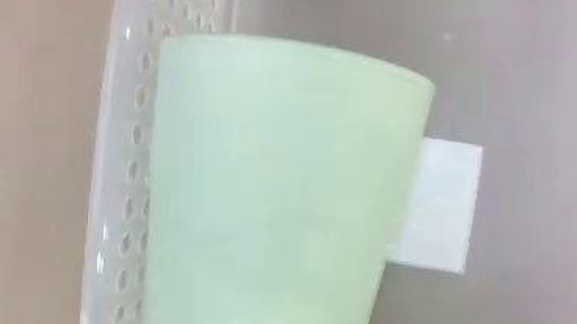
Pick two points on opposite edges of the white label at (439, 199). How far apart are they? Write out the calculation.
Actual span: about 5.2 cm
Opposite edges: (426, 268), (451, 141)
Span in the image = sqrt((451 - 426)^2 + (268 - 141)^2) = 129 px
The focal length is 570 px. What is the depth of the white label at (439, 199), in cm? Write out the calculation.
Distance from the camera = focal length * actual span / span in the image = 570 * 5.2 / 129 = 23.0 cm
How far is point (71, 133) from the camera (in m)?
0.257
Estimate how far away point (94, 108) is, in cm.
25.3
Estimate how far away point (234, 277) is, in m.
0.141
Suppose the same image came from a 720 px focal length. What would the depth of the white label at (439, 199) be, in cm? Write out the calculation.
Distance from the camera = focal length * actual span / span in the image = 720 * 5.2 / 129 = 29.0 cm
